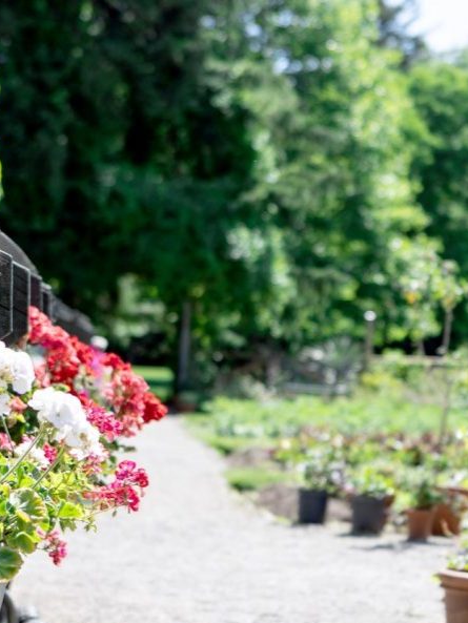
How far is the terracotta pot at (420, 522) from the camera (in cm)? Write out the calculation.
Edges: (420, 508), (420, 541)
True span ≈ 26.5 cm
Apparent span = 541 − 508 = 33 px
Focal length ≈ 1140 px
Depth = focal length × true span ÷ apparent span = 1140 × 26.5 ÷ 33 = 915.5 cm
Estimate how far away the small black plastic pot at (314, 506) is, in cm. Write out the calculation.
Edges: (312, 488), (312, 524)
True span ≈ 30.6 cm
Apparent span = 524 − 488 = 36 px
Depth = focal length × true span ÷ apparent span = 1140 × 30.6 ÷ 36 = 969.0 cm
